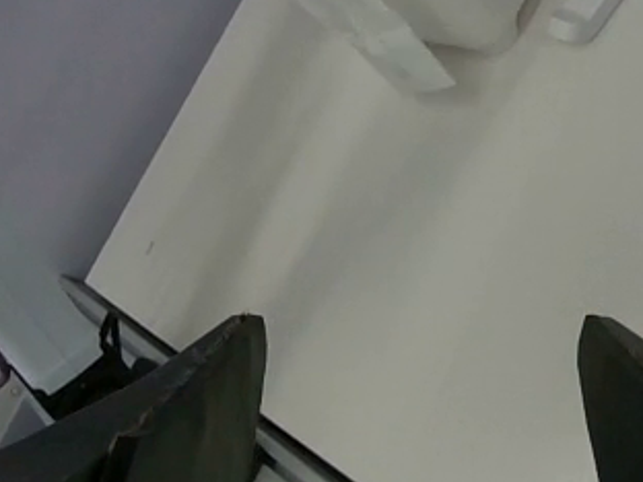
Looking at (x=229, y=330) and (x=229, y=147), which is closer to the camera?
(x=229, y=330)

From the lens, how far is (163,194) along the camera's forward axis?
0.887 m

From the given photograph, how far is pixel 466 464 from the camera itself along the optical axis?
0.536 m

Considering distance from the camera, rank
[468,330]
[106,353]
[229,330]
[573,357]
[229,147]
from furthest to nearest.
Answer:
[229,147], [106,353], [468,330], [573,357], [229,330]

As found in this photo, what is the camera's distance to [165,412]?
9.9 cm

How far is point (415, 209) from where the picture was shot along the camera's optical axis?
64.7 cm

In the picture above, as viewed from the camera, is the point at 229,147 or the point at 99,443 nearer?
the point at 99,443

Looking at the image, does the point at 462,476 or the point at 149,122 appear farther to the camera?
the point at 149,122

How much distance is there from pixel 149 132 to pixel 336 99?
0.955 ft

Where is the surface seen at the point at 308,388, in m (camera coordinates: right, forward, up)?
(-0.009, 0.652, -0.117)

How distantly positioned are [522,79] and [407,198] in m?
0.133

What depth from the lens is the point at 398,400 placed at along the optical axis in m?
0.590

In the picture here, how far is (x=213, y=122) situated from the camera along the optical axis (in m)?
0.877

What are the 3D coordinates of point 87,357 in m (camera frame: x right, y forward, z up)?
(-0.168, 0.617, -0.084)

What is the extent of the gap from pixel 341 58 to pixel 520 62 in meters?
0.206

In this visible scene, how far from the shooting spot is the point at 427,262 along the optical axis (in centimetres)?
61.9

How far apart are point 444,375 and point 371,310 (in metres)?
0.091

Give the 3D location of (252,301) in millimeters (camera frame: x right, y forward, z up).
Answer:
(-59, 732, -53)

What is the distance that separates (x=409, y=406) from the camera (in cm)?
58.3

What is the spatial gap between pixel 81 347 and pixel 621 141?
0.415 metres

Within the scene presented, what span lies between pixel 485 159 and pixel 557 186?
7.1 cm

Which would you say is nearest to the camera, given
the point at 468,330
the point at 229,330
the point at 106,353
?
the point at 229,330

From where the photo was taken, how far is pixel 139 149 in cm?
95.9
